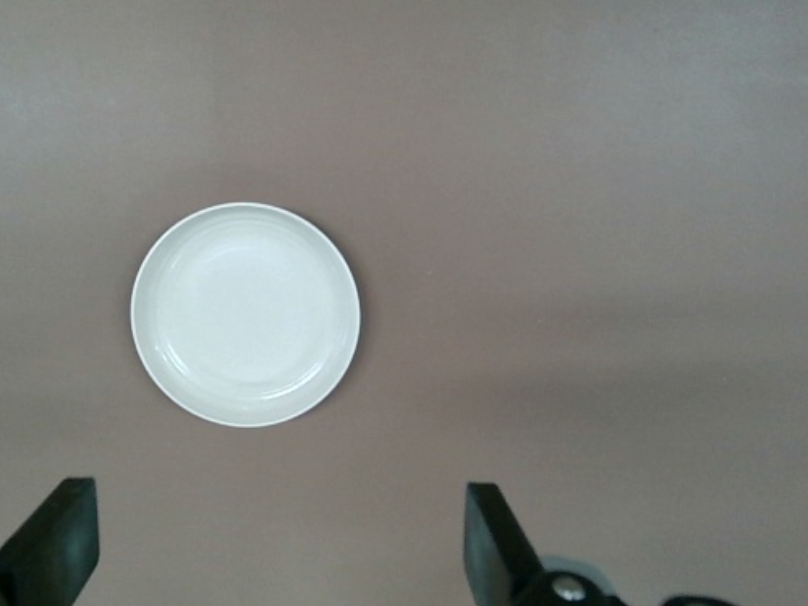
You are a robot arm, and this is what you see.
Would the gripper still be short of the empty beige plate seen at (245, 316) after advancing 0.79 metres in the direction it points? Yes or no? No
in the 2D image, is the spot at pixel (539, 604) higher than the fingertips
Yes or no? No.
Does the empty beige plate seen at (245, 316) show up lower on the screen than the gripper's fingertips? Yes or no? No.
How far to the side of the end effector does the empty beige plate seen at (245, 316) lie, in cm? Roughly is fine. For the empty beige plate seen at (245, 316): 6 centimetres to the left.
